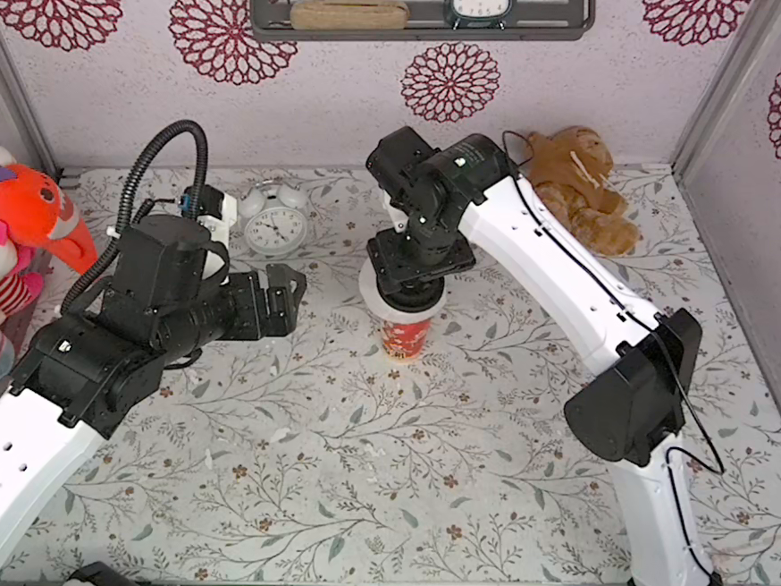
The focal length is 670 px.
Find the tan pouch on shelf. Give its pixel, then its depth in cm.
(307, 13), 90.0 cm
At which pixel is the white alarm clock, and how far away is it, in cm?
(276, 214), 105.1 cm
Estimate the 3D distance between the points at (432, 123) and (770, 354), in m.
0.662
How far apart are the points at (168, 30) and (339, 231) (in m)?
0.429
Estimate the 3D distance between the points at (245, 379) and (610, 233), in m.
0.594
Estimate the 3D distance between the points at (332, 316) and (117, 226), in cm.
57.5
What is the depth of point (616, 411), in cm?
54.0
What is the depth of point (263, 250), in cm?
109.6
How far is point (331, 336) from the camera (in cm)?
101.8
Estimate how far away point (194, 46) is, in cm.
108.4
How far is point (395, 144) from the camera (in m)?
0.682
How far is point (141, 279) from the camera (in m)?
0.500
